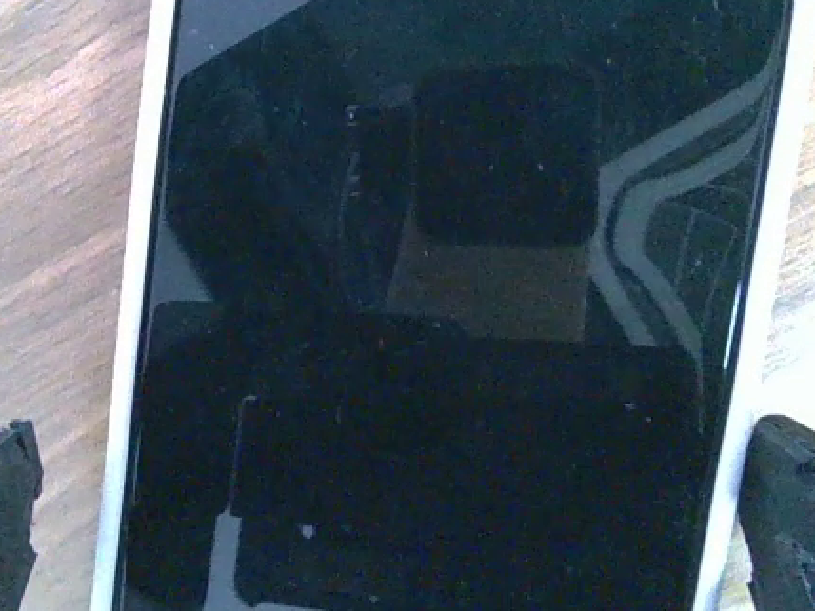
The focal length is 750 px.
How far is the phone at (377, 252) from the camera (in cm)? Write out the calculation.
True span ≈ 7.9 cm
Endpoints: (127, 228), (772, 291)
Span in the image = √((772 − 127)² + (291 − 228)²) = 648 px
Distance from the camera = focal length × true span / span in the image = 750 × 7.9 / 648 = 9.1 cm
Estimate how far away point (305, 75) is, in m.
0.091
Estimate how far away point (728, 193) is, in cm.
8.8
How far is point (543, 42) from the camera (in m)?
0.088
